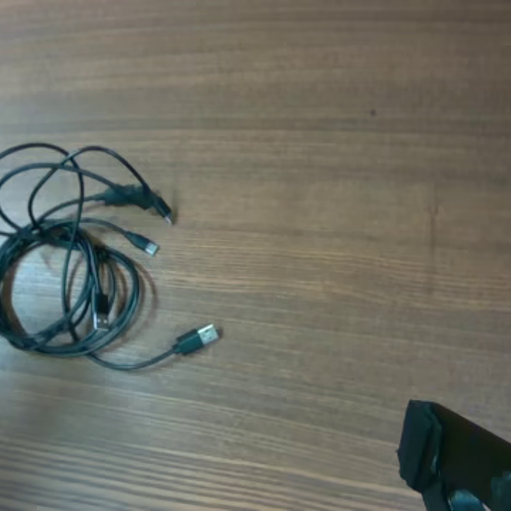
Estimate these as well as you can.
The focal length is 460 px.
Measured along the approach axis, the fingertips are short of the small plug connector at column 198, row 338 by 21.3 centimetres.
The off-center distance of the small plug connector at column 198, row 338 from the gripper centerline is 0.4 centimetres to the right.
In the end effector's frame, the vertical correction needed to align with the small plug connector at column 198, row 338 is 12.7 centimetres down.
